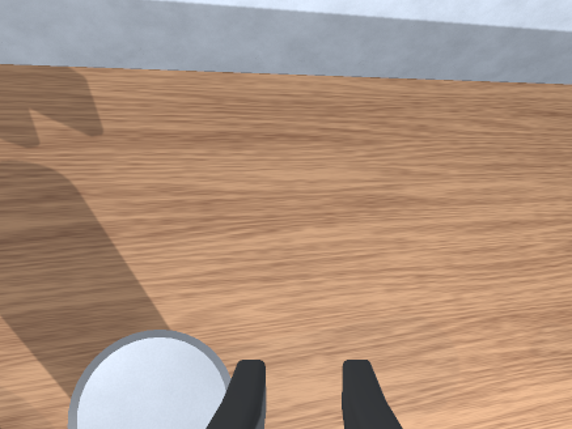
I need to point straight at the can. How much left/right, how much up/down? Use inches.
left by 2.5 inches, then down by 0.9 inches
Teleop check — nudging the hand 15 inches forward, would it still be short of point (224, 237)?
no
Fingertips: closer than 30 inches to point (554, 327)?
yes
